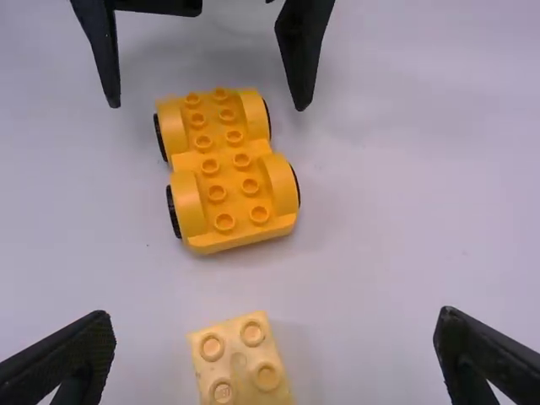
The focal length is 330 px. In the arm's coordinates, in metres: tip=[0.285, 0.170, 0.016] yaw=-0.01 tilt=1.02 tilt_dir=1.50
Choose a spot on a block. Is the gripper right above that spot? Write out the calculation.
Block: at (237, 362)
Where the gripper would land: (265, 348)
Gap right in the image ≈ -0.011 m
Gap up in the image ≈ -0.005 m
Image right, in the arm's axes = (cos(yaw), sin(yaw)) = (cos(-0.01), sin(-0.01)) = (1.000, -0.010)
Image up, in the arm's axes = (-sin(yaw), cos(yaw)) = (0.010, 1.000)
Move = gap right · image right + gap up · image up = -0.011 · (1.000, -0.010) + (-0.005) · (0.010, 1.000) = (-0.011, -0.005) m
Goal = tip + move = (0.285, 0.170) + (-0.011, -0.005) = (0.274, 0.165) m
Distance to move = √((-0.011)² + (-0.005)²) = 0.012 m
Lined up (within 0.02 m)? 0.012 < 0.02, so yes
